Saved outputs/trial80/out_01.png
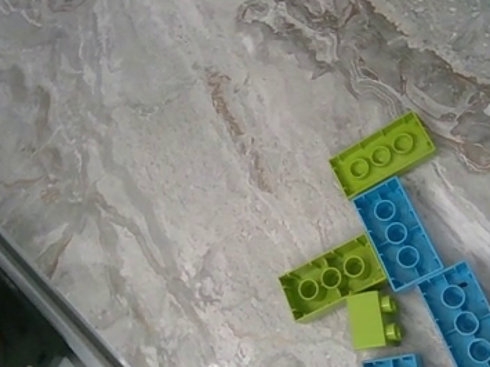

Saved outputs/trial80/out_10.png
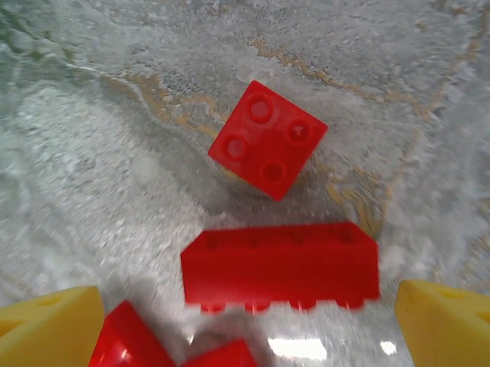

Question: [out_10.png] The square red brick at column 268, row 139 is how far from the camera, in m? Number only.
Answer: 0.104

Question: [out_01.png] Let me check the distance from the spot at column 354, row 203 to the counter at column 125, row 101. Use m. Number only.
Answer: 0.238

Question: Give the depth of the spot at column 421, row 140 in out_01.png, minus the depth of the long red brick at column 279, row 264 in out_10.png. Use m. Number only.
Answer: 0.242

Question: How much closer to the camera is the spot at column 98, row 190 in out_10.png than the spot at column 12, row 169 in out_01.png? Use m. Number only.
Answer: 0.387

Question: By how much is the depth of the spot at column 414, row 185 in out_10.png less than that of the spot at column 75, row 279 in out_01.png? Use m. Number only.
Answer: 0.327

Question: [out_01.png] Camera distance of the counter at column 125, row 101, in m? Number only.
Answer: 0.477

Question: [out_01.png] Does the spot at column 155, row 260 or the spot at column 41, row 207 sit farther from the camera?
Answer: spot at column 41, row 207

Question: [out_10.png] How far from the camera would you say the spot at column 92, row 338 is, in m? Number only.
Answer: 0.088

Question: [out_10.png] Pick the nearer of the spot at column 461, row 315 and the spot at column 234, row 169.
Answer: spot at column 461, row 315

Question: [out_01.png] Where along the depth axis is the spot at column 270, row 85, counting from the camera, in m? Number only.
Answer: 0.413

